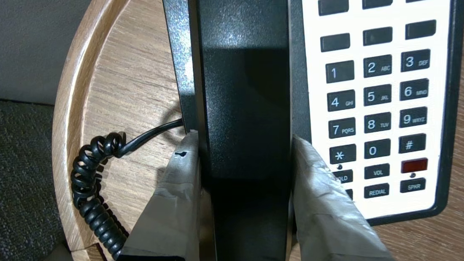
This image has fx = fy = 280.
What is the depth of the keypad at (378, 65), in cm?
15.6
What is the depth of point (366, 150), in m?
0.16
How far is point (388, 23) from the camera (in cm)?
13.9
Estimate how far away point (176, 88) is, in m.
0.18
